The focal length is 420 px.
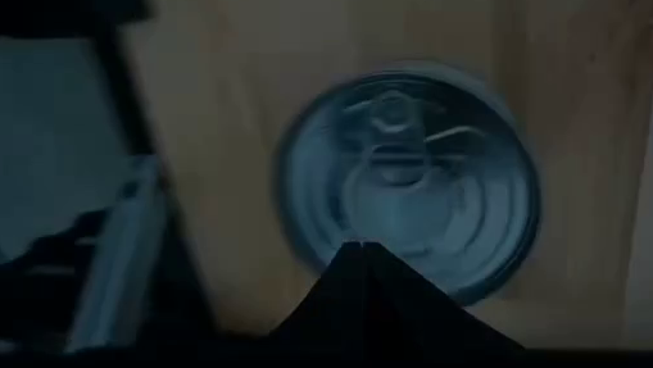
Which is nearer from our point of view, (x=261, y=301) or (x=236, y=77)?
(x=236, y=77)

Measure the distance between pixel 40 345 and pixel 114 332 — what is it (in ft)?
0.560

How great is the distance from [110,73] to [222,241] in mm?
96

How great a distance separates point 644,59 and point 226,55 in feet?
0.473

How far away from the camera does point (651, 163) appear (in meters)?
0.135

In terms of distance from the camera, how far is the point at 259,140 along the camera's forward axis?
181 mm

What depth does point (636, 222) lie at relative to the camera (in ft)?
0.474

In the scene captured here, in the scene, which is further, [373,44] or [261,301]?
[261,301]

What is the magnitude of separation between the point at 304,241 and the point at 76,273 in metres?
0.231

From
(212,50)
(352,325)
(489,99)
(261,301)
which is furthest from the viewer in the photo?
(261,301)

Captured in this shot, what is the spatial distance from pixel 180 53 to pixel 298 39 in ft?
0.181

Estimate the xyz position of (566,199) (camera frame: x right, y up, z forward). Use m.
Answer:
(0.086, -0.006, 0.149)

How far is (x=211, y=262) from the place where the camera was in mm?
224

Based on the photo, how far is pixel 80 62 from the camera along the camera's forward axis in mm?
713

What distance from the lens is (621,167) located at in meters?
0.139

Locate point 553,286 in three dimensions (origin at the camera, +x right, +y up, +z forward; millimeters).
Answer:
(90, -41, 165)

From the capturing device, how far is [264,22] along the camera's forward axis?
0.518 feet

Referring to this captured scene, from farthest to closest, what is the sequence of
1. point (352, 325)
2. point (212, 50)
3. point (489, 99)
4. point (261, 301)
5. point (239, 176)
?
1. point (261, 301)
2. point (239, 176)
3. point (212, 50)
4. point (489, 99)
5. point (352, 325)

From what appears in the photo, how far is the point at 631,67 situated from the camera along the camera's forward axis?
4.97 inches

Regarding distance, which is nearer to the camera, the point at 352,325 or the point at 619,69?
the point at 352,325

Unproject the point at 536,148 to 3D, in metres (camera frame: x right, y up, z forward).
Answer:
(0.073, 0.012, 0.145)

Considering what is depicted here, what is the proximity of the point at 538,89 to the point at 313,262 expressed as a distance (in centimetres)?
9.8

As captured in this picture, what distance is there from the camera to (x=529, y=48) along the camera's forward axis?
0.436 ft
